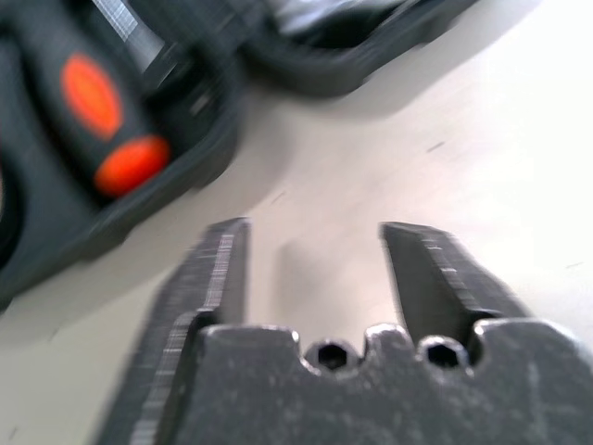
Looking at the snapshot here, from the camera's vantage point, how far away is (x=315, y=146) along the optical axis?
0.15 m

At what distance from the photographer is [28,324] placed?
0.13m

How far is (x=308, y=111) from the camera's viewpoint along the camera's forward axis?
0.495 feet

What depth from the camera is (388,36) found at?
13.1 cm

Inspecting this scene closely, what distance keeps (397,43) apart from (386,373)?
12.4 cm

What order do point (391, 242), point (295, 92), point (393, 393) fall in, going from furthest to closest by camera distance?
point (295, 92) > point (391, 242) > point (393, 393)

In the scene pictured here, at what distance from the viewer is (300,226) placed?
13.6cm

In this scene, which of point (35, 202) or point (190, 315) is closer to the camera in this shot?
point (190, 315)

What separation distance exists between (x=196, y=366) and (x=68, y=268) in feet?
0.34

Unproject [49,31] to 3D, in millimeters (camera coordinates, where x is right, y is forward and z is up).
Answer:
(-86, 129, 67)

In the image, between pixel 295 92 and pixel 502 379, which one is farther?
pixel 295 92

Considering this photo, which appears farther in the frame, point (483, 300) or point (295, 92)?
point (295, 92)

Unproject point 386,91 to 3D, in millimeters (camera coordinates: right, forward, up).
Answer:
(39, 152, 54)

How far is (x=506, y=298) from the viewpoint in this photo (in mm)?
65

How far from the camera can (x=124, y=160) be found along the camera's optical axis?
119 millimetres

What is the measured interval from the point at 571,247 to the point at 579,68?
77 mm

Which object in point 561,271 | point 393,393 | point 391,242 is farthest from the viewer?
point 561,271

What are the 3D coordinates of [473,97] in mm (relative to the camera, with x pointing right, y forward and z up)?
(74, 150, 50)

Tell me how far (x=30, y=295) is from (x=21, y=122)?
0.06 m

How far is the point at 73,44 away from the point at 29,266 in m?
0.08

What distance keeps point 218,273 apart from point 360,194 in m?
0.08

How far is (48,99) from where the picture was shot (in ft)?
0.40

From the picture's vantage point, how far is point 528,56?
154mm
